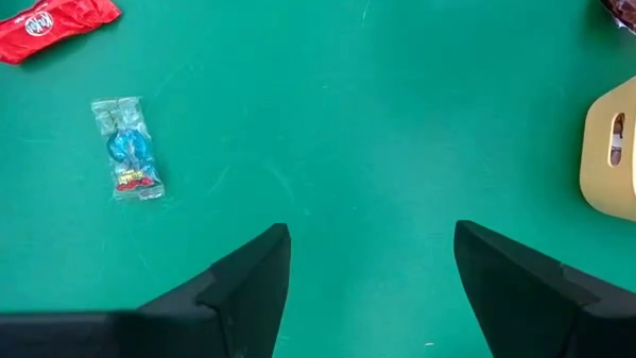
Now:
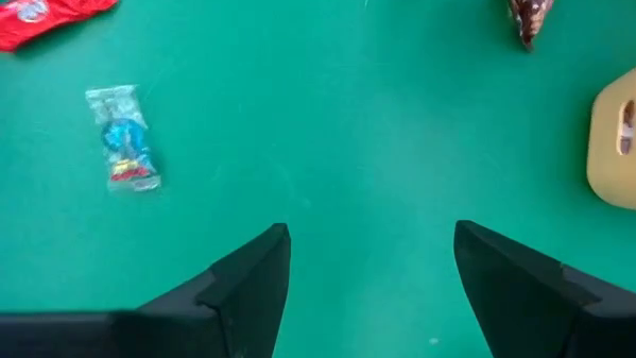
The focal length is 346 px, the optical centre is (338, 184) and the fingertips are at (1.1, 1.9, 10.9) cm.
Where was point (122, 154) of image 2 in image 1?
[127, 165]
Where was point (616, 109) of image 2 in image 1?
[608, 121]
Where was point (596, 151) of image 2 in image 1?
[588, 160]
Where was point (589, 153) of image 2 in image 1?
[582, 162]
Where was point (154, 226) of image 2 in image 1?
[159, 234]
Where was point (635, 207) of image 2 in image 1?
[624, 216]
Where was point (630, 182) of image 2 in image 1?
[619, 191]
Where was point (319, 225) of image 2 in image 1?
[318, 229]
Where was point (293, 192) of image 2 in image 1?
[293, 198]
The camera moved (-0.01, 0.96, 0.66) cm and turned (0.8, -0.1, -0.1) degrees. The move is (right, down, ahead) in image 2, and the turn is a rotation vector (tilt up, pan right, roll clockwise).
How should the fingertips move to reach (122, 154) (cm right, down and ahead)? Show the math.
In image 1: (127, 165)
Lens distortion: small
Without the rotation = (127, 165) rotated by (-0.8, 0.1, 0.1) degrees = (128, 169)
Shift in y = 169 - 154 = 15 px
Pixels from centre = 169 - 184 = -15 px
Depth = (focal length * move down - pixels from centre * move ahead) / shift = (346 * 0.96 - (-15) * 0.66) / 15 = (332.16 - (-9.9)) / 15 = 342.06 / 15 = 22.8 cm
Right of the camera ≈ -14.4 cm
Down from the camera ≈ -2.0 cm
Offset = (right, down, depth) - fingertips = (-14.4, -2.0, 22.8) - (1.1, 1.9, 10.9) = (-15.5, -3.9, 11.9) cm
Would closing now pinch that exact spot? no
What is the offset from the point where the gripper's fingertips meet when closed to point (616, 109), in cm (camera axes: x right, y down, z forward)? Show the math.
In image 1: (608, 121)
Lens distortion: small
Without the rotation = (608, 121) rotated by (-0.8, 0.1, 0.1) degrees = (608, 126)
Shift in y = 126 - 109 = 17 px
Pixels from centre = 126 - 184 = -58 px
Depth = (focal length * move down - pixels from centre * move ahead) / shift = (346 * 0.96 - (-58) * 0.66) / 17 = (332.16 - (-38.28)) / 17 = 370.44 / 17 = 21.8 cm
Right of the camera ≈ 17.8 cm
Down from the camera ≈ -4.8 cm
Offset = (right, down, depth) - fingertips = (17.8, -4.8, 21.8) - (1.1, 1.9, 10.9) = (16.7, -6.7, 10.9) cm
Would closing now pinch that exact spot? no
